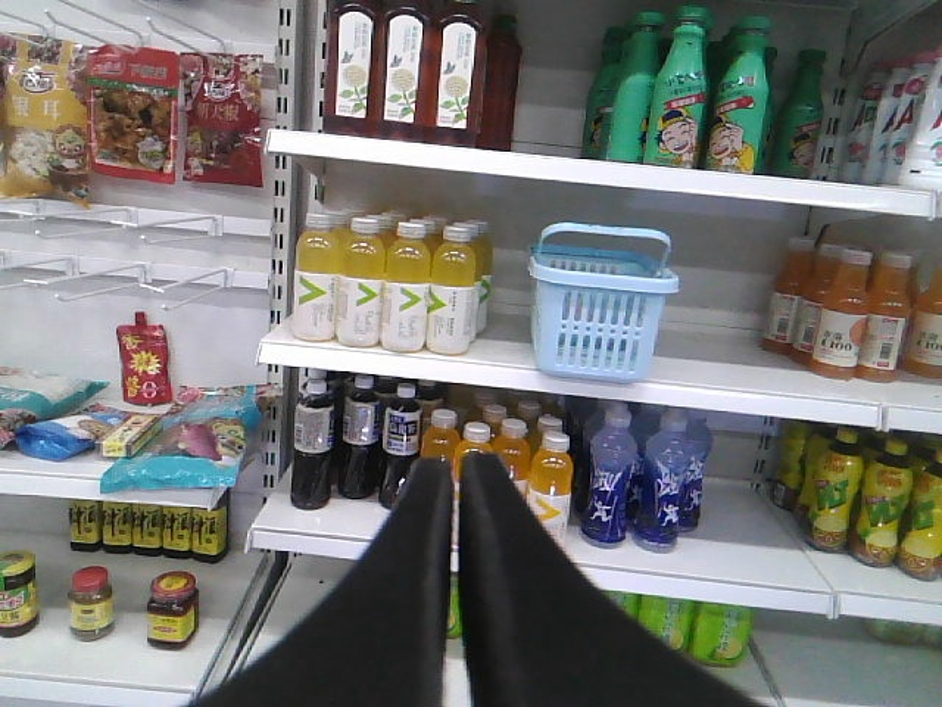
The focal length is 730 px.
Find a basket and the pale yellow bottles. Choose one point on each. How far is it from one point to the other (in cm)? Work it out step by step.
Basket: pixel (596, 330), depth ≈ 96.7 cm
Pale yellow bottles: pixel (390, 289), depth ≈ 101.1 cm
Offset across the image ≈ 28.3 cm
Depth offset = 101.1 - 96.7 = 4.4 cm
Straight-line distance = √(offset across the image² + depth offset²) = √(28.3² + 4.4²) = 28.6 cm
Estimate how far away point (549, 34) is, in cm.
123.2
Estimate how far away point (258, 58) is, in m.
1.202
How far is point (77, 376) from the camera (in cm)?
139.7
